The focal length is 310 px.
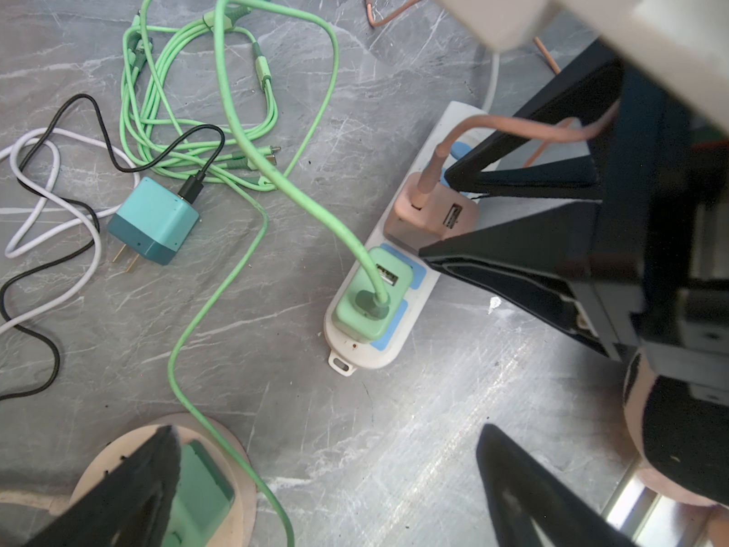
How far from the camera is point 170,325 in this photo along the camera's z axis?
0.206 m

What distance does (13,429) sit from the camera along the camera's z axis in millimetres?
181

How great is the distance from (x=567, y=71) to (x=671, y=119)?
45 mm

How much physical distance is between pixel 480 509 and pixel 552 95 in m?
0.218

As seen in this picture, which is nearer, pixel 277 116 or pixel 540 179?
pixel 540 179

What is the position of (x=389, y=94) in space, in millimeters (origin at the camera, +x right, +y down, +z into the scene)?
(20, -142, 261)

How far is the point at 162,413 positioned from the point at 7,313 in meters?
0.130

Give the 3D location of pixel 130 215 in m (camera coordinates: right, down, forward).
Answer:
(-0.160, -0.037, 0.191)

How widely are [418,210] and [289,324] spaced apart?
0.383ft

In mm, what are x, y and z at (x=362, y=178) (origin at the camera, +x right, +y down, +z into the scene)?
(-3, -71, 243)

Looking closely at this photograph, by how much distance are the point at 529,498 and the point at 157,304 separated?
0.757 ft

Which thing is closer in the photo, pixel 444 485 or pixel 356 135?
pixel 444 485

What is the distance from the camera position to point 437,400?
0.216m

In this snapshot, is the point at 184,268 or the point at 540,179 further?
the point at 184,268

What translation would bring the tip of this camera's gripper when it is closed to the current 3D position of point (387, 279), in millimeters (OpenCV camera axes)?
(22, -46, 58)

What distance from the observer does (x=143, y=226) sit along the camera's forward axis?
0.625 feet

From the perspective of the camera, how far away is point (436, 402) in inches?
8.50

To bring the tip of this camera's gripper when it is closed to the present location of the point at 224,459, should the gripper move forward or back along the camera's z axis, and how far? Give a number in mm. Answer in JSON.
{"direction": "forward", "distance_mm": 74}

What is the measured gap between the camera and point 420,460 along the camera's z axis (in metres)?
0.208

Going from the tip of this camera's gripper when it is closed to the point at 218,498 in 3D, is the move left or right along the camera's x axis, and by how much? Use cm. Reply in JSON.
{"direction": "left", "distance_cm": 6.2}

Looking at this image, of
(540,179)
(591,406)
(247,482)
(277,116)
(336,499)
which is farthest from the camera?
(277,116)

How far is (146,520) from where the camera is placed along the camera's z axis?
7.4cm

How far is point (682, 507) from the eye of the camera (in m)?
0.221

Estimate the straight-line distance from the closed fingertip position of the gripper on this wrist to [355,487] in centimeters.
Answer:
13.2

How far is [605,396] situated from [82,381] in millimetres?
358

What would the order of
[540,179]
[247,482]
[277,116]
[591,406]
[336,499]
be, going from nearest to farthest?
[540,179] < [247,482] < [336,499] < [591,406] < [277,116]

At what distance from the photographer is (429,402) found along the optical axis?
8.48 inches
